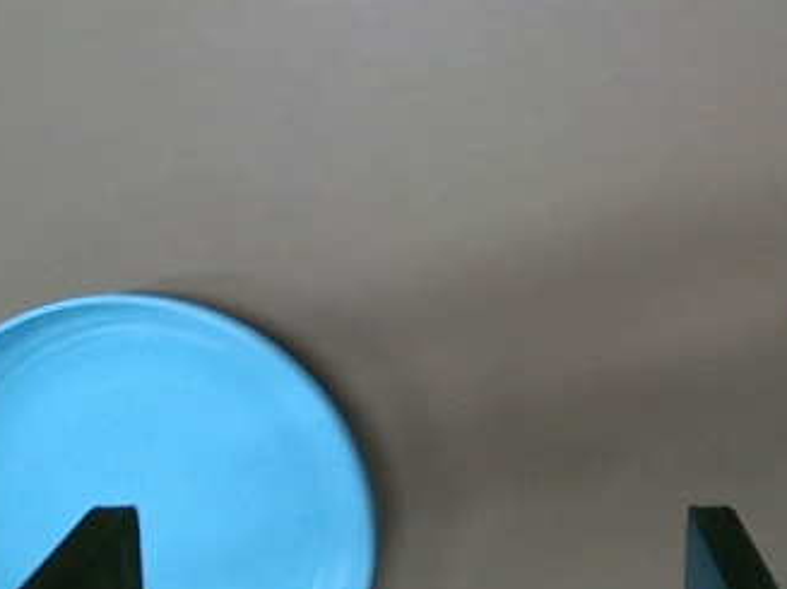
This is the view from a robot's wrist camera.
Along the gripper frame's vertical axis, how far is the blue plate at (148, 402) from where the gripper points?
down: 5.2 cm
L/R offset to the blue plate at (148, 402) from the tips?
left: 12.5 cm
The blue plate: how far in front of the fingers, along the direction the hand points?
21.6 cm
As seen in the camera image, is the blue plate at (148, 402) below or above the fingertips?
above
